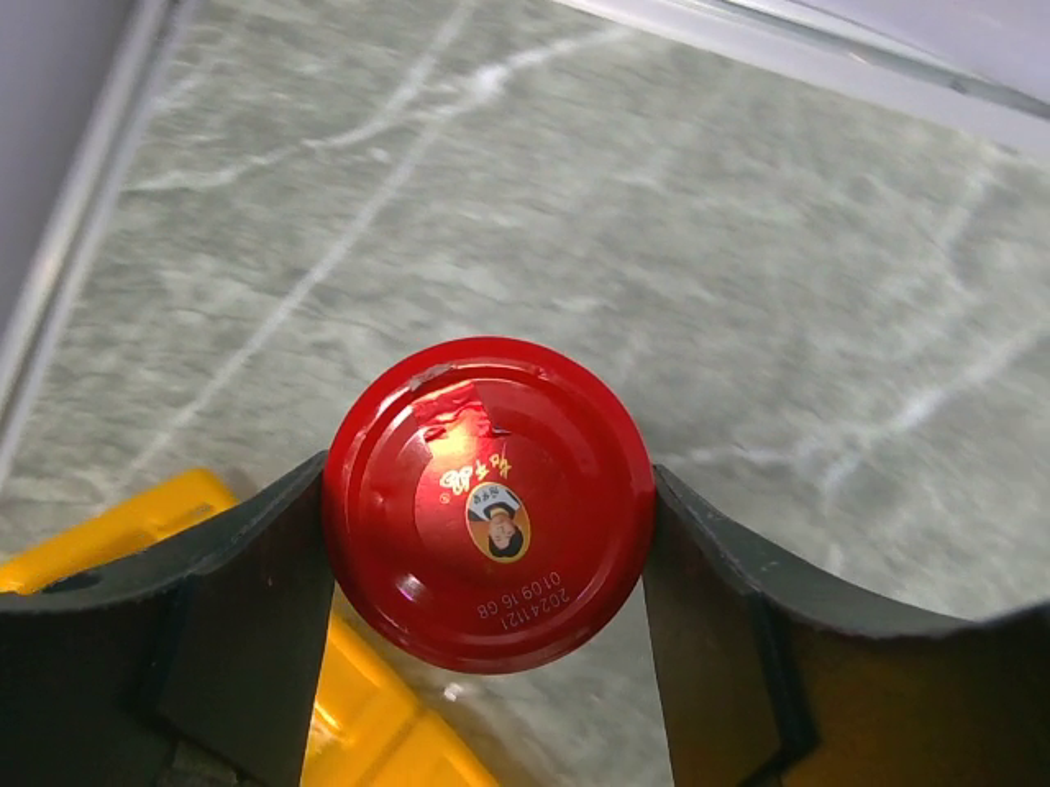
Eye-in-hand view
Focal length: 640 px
### Check whether the red-lidded jar at <489, 471> measures more than 0.033 m from side to side. Answer in JSON.
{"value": true}

